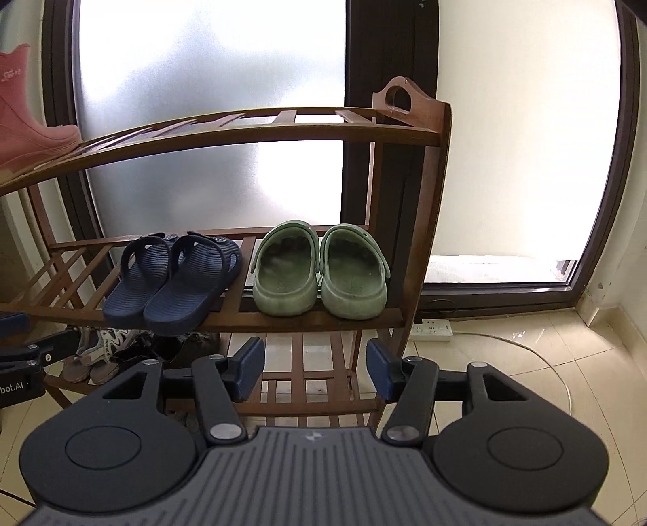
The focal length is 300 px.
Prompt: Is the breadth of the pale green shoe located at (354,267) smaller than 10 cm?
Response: Yes

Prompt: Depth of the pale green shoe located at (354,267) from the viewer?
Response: Around 32.4 cm

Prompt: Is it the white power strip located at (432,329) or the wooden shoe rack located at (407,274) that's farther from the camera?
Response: The white power strip

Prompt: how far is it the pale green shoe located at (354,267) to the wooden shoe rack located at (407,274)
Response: Around 5.8 cm

